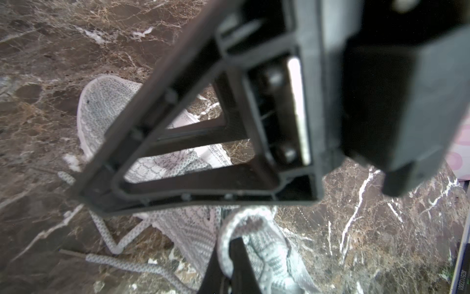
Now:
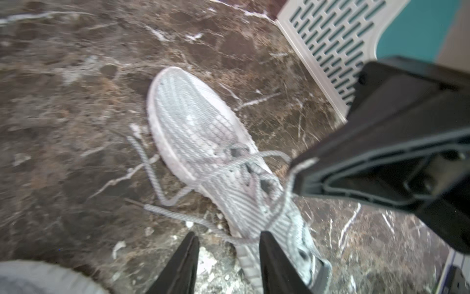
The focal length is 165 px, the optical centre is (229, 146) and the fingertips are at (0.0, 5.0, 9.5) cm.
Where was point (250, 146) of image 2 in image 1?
[215, 160]
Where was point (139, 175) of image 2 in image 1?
[80, 218]
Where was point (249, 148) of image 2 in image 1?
[210, 165]
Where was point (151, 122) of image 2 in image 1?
[84, 151]
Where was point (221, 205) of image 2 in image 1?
[179, 248]
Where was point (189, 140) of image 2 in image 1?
[128, 170]
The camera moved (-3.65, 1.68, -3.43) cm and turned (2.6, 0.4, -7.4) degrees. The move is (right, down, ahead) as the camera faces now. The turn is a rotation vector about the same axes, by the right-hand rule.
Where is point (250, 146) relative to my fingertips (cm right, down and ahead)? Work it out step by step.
Same point in image 1: (215, 160)
Lens distortion: small
Without the rotation = (215, 160) rotated by (-2.6, -0.4, 7.4) degrees = (212, 166)
Disparity in x = 212 − 250 = -38 px
Pixels from centre = 212 − 229 = -17 px
Depth = (focal length × move right − pixels from centre × move ahead) / disparity = (165 × (-3.65) − (-17) × (-3.43)) / (-38) = (-602.25 − 58.31) / (-38) = -660.56 / (-38) = 17.4 cm
Right of the camera = (x − centre x) × depth / focal length = (250 − 229) × 17.4 / 165 = 2.2 cm
Down from the camera = (y − centre y) × depth / focal length = (146 − 146) × 17.4 / 165 = 0.0 cm
From the fingertips = (right, down, depth) − fingertips = (2.2, 0.0, 17.4) − (0.0, 5.0, 9.5) = (2.2, -5.0, 7.9) cm
Would the fingertips close on that exact spot? no
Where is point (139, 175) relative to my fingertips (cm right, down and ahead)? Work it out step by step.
Same point in image 1: (80, 218)
Lens distortion: small
Without the rotation = (80, 218) rotated by (-2.6, -0.4, 7.4) degrees = (66, 207)
Disparity in x = 66 − 139 = -73 px
Pixels from centre = 66 − 229 = -163 px
Depth = (focal length × move right − pixels from centre × move ahead) / disparity = (165 × (-3.65) − (-163) × (-3.43)) / (-73) = (-602.25 − 559.09) / (-73) = -1161.34 / (-73) = 15.9 cm
Right of the camera ≈ -8.7 cm
Down from the camera ≈ 2.6 cm
From the fingertips = (right, down, depth) − fingertips = (-8.7, 2.6, 15.9) − (0.0, 5.0, 9.5) = (-8.7, -2.4, 6.4) cm
Would the fingertips close on that exact spot? no
